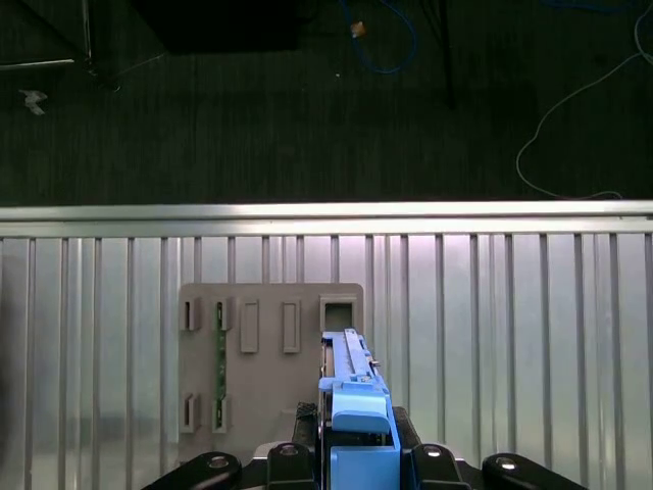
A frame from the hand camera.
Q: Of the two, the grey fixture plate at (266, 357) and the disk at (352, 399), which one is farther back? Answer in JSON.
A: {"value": "grey fixture plate"}
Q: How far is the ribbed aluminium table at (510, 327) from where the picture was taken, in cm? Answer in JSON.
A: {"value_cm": 45.8}
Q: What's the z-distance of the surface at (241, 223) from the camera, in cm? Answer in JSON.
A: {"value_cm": 46.6}
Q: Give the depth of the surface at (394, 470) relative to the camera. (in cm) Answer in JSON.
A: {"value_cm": 11.2}
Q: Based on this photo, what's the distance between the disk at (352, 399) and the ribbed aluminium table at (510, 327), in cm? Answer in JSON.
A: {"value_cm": 39.3}
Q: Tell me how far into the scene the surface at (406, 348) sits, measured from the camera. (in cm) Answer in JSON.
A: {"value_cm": 45.9}
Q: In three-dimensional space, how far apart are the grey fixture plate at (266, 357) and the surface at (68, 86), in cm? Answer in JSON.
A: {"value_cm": 134.4}
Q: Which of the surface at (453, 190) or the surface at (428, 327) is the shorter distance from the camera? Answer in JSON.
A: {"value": "surface at (428, 327)"}
